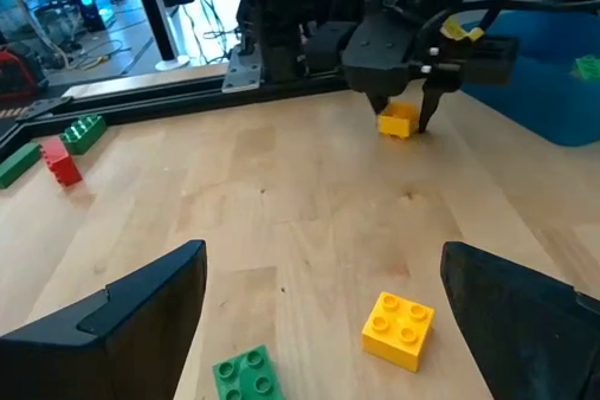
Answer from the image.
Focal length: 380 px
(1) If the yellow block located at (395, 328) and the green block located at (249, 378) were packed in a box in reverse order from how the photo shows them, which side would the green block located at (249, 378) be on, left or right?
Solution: Right.
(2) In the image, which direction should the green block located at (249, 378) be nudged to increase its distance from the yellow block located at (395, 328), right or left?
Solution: Left.
